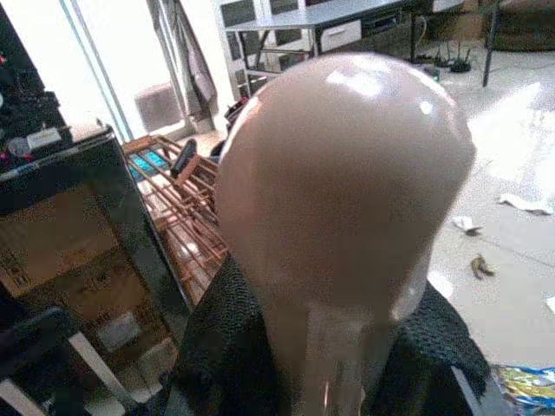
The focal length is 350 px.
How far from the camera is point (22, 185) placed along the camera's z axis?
0.540 meters

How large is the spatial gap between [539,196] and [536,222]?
159 mm

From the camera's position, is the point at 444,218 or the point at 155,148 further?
the point at 155,148

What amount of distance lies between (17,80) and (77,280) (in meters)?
0.507

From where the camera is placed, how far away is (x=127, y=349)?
3.104ft

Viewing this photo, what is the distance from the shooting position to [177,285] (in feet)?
2.635

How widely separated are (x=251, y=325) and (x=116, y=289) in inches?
35.86

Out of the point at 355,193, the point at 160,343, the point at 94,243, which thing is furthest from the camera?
the point at 160,343

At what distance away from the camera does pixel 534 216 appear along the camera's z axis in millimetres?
1192

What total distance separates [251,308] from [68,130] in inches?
27.37

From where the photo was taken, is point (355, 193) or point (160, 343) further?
point (160, 343)

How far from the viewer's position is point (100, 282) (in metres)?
0.831

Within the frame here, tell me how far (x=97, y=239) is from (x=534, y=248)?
1205mm

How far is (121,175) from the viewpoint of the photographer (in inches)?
24.96

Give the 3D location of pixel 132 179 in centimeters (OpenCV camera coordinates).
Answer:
(-27.1, -5.1, 65.5)

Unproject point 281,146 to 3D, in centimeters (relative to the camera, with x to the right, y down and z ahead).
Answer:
(0.0, -0.9, 5.3)

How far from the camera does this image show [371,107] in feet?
0.170

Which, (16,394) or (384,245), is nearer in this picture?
(384,245)

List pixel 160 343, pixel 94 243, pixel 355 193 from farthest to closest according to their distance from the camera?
pixel 160 343 → pixel 94 243 → pixel 355 193

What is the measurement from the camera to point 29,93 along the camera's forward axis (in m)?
0.879

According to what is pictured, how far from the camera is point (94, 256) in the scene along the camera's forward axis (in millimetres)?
757

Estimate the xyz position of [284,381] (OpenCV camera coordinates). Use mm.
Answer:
(1, 31, 62)

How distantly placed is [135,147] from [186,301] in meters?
0.538
